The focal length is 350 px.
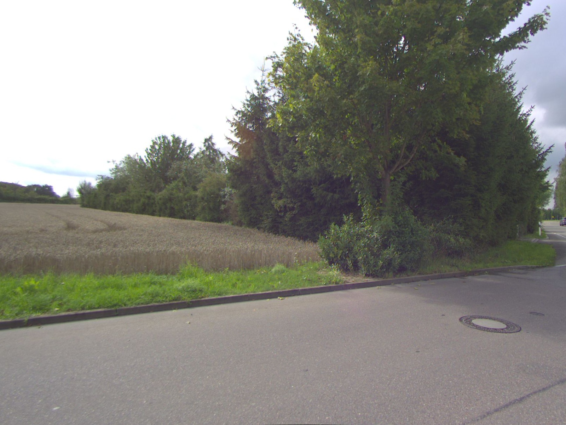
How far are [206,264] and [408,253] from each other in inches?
188

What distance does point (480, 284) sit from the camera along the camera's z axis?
23.9ft

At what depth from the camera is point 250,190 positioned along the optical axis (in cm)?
2036

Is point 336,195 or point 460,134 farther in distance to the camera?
point 336,195

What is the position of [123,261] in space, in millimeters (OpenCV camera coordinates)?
(-3194, 949, 7259)

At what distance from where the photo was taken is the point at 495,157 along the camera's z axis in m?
13.1

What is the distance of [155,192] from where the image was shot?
35.6 m

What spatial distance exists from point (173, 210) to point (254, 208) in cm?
1316

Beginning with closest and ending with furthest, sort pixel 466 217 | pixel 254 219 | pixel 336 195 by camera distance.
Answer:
pixel 466 217
pixel 336 195
pixel 254 219

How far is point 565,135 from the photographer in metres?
67.0

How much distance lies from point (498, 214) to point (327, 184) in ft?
24.2

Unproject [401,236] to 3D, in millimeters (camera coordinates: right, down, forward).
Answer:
(2984, 572, 8566)

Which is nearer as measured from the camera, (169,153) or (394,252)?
(394,252)

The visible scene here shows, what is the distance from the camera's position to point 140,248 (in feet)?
24.2

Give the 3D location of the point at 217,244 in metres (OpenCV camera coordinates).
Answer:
(-1.69, 0.80, 9.23)

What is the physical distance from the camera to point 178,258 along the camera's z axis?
25.4ft

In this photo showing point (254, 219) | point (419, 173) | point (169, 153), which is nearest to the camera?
point (419, 173)

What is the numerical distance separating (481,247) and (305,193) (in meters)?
7.64

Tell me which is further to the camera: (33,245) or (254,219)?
(254,219)

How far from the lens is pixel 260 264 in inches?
333

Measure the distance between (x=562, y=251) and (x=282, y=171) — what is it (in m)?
12.2

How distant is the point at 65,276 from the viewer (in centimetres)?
630

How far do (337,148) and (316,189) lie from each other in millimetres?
6483
